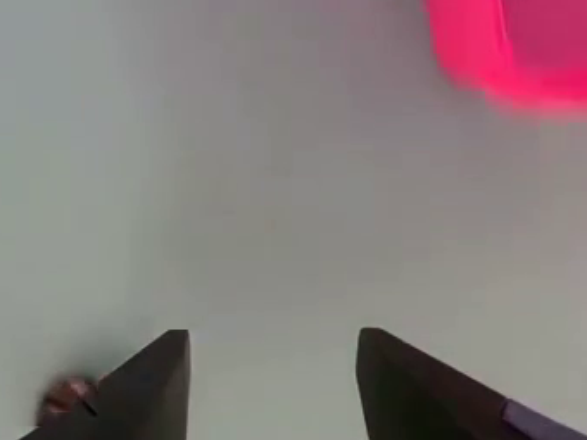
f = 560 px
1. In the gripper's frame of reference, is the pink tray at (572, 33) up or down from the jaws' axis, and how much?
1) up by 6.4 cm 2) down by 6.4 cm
1
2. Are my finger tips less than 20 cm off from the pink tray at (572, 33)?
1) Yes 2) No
1
